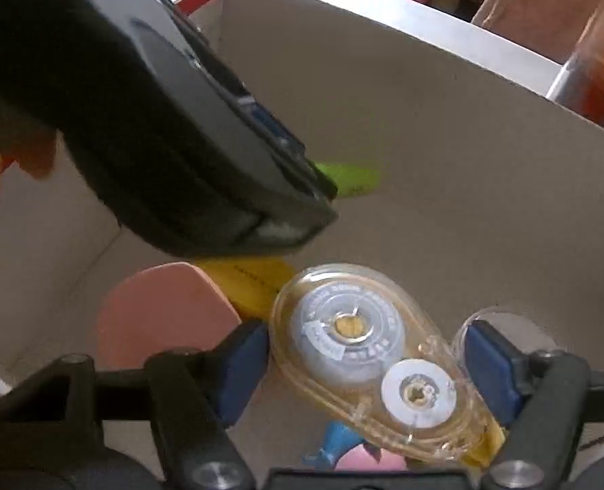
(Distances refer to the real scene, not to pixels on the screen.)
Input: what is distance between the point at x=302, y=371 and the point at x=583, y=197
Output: roughly 17.5 cm
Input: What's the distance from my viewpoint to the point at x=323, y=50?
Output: That's 24.0 cm.
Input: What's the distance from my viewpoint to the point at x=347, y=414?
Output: Estimated at 13.5 cm.
